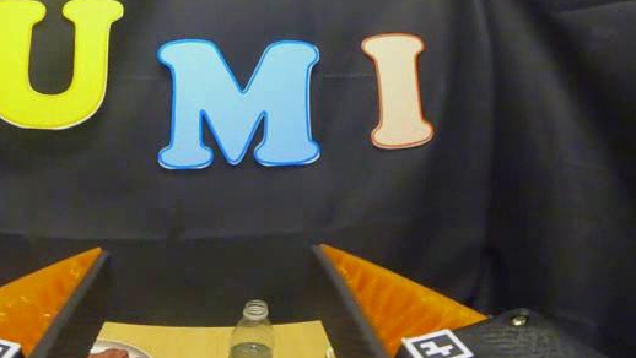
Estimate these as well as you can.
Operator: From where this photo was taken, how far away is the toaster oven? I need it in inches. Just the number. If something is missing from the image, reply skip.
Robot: skip
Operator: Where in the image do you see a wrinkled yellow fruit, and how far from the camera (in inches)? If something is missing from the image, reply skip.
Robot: skip
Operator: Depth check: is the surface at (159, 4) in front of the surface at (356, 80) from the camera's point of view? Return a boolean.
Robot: True
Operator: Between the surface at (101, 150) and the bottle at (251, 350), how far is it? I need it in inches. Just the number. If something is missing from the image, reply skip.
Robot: 20.2
